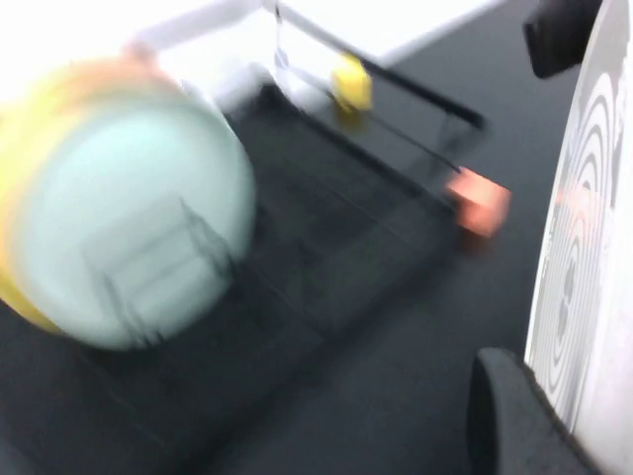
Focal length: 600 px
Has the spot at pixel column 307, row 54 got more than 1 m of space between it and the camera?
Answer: no
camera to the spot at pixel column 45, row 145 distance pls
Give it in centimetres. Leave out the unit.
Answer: 39.9
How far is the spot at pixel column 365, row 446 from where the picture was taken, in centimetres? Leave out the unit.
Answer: 44.4
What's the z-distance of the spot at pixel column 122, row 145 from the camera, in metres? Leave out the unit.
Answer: 0.437
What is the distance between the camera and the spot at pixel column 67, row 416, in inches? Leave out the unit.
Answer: 18.3
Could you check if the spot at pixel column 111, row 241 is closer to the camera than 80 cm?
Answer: yes
